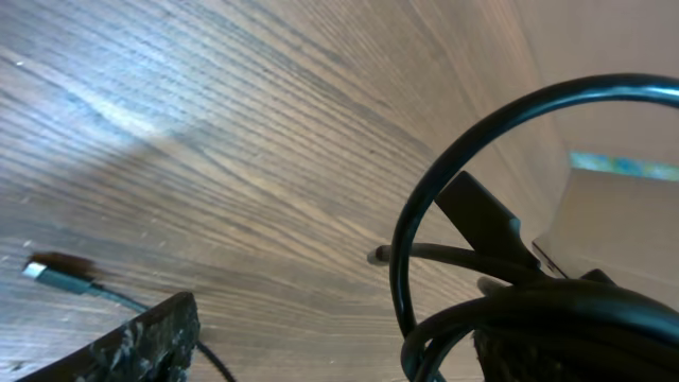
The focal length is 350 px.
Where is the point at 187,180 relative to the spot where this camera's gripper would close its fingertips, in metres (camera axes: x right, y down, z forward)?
(-0.098, -0.041, 0.127)

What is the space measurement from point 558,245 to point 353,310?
0.677 metres

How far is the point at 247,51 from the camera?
23.3 cm

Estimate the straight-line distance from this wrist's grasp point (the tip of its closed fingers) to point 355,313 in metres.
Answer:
0.296

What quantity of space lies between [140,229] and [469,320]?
0.197m

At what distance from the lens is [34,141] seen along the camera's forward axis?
16.9cm

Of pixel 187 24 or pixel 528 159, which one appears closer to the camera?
pixel 187 24

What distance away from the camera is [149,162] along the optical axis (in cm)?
20.5

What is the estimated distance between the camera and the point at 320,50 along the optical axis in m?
0.273

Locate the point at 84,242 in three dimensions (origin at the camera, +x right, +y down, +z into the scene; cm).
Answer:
(-14.3, 2.9, 19.1)

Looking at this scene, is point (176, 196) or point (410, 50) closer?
point (176, 196)

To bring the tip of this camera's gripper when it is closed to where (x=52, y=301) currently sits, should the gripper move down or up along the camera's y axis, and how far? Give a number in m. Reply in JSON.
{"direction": "down", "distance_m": 0.027}

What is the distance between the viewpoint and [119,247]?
0.204 metres

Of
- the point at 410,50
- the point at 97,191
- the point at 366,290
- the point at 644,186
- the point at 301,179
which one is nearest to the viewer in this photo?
the point at 97,191

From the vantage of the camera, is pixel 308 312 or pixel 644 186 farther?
pixel 644 186

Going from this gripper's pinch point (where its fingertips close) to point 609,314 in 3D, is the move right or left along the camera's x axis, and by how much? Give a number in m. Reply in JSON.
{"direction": "right", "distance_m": 0.053}

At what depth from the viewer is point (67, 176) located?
180 millimetres

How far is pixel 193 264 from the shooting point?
0.779 ft

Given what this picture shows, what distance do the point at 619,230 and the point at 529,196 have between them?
0.261 meters

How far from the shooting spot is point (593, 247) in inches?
30.43

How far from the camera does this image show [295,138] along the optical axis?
0.274 m

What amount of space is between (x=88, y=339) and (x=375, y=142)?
0.265 metres

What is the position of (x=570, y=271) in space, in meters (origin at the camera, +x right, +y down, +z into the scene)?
(0.526, 0.183, 0.784)

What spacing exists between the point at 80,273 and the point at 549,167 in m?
0.809

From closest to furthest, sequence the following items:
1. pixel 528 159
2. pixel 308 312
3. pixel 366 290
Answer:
pixel 308 312 → pixel 366 290 → pixel 528 159

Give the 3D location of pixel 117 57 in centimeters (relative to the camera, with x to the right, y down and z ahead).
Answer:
(-12.1, -7.2, 18.4)

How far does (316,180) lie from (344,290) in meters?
0.125
